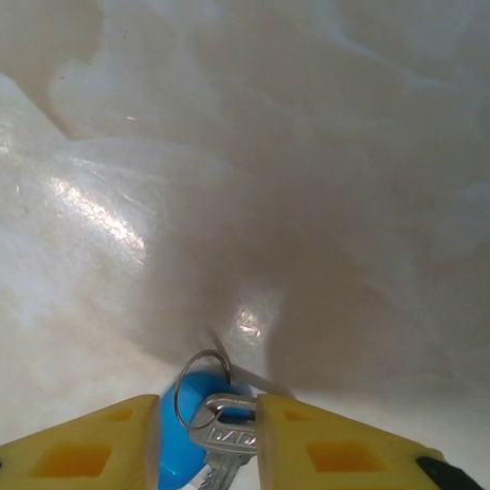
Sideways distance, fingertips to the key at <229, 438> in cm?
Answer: right by 0.5
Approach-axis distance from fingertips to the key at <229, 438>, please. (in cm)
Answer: 0.6
